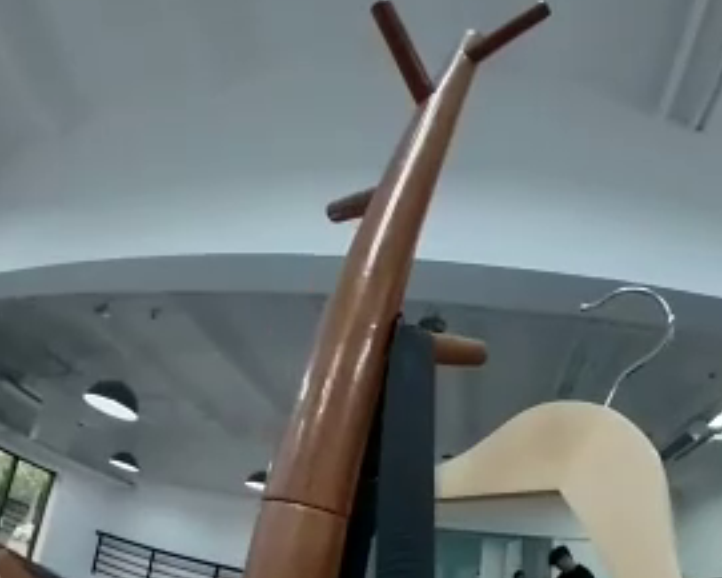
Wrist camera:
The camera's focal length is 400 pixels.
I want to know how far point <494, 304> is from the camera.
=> Somewhere near 1.35 m.
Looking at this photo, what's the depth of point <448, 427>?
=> Depth: 4.36 m.
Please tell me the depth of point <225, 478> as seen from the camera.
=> 5.66 m or so.
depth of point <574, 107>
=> 1.86 m or so.
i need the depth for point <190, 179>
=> I'd say 2.01 m.
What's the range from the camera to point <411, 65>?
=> I'd estimate 0.30 m.
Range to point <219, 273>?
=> Maybe 1.61 m.
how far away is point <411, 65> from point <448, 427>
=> Straight line: 4.51 m.
